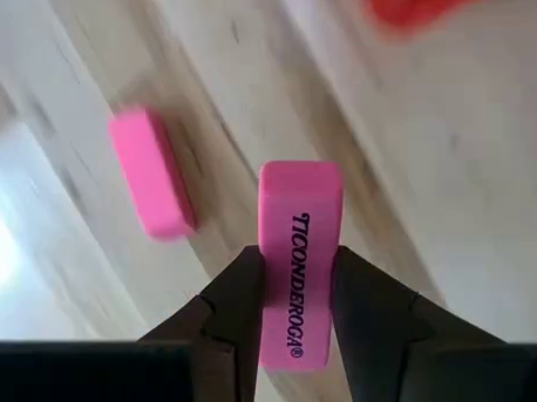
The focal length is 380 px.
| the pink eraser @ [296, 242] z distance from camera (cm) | 9.3 |
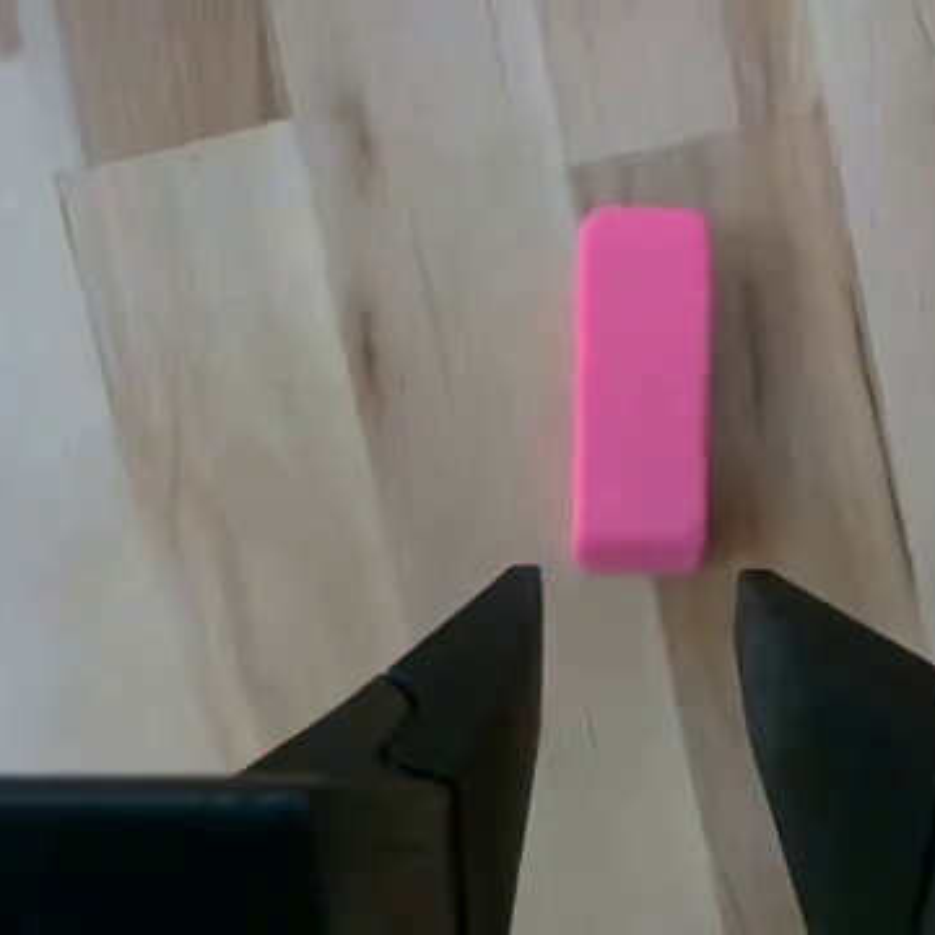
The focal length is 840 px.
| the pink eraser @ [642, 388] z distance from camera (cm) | 13.1 |
